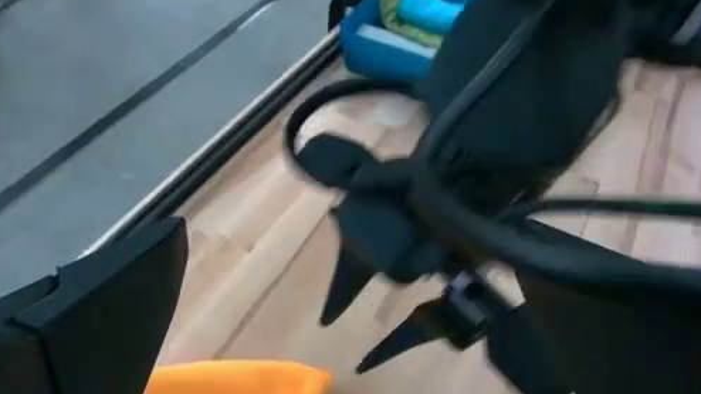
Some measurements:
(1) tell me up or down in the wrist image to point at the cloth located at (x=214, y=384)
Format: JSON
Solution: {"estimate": "down"}
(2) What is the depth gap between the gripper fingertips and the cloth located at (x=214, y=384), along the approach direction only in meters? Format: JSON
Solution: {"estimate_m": 0.172}
